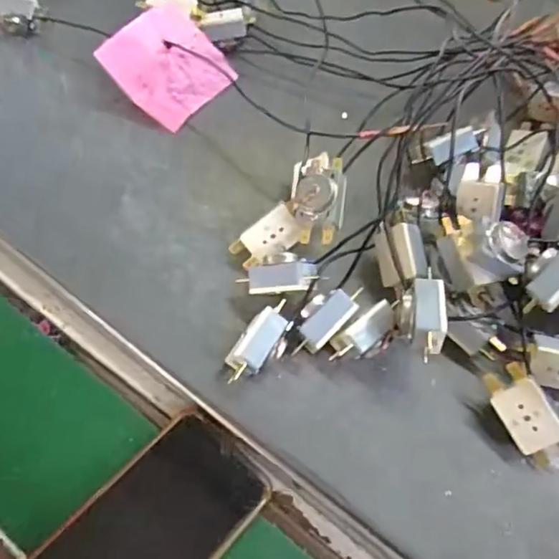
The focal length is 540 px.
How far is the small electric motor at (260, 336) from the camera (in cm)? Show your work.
Endpoints: (286, 299), (227, 383)
True size ≈ 6.3 cm
Size in pixels = √((286 − 227)² + (383 − 299)²) = 103 px
Depth = focal length × true size ÷ size in pixels = 540 × 6.3 ÷ 103 = 33.0 cm
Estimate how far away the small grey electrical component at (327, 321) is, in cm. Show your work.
Endpoints: (292, 355), (362, 289)
True size ≈ 6.1 cm
Size in pixels = √((362 − 292)² + (355 − 289)²) = 96 px
Depth = focal length × true size ÷ size in pixels = 540 × 6.1 ÷ 96 = 34.3 cm
